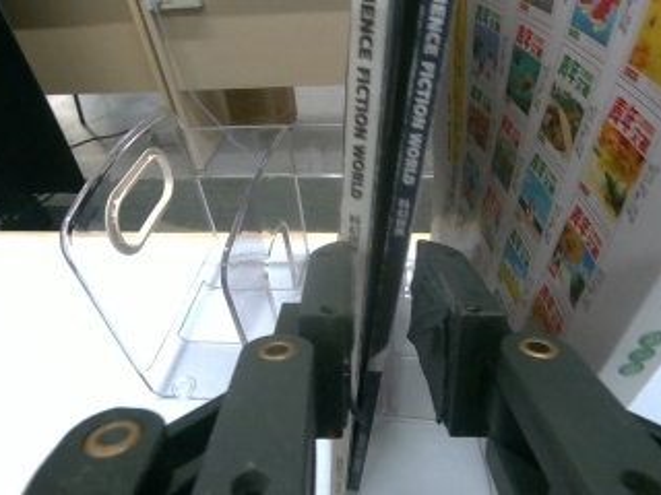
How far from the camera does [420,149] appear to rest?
0.085 metres

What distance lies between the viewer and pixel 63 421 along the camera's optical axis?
299 mm

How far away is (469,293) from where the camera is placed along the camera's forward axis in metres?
0.080

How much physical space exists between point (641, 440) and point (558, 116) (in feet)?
0.410

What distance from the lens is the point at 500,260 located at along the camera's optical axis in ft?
0.690

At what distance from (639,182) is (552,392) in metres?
0.080

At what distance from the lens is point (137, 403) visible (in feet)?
0.993

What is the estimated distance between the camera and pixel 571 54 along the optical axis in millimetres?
138

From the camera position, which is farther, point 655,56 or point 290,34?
point 290,34

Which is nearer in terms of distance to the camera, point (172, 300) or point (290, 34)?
point (172, 300)

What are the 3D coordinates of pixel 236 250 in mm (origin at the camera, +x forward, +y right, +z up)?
(228, -47, -2)

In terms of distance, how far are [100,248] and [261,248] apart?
0.285 ft

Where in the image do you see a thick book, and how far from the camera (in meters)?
(567, 155), 0.145 meters

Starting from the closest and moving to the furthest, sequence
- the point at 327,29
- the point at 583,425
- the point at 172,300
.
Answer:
the point at 583,425 < the point at 172,300 < the point at 327,29

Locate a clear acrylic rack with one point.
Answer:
(162, 269)

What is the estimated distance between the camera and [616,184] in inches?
4.73

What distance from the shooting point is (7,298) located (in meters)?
0.396

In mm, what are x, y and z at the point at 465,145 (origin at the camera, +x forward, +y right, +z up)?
(238, 72, 55)

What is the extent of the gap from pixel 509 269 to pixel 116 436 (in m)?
0.182
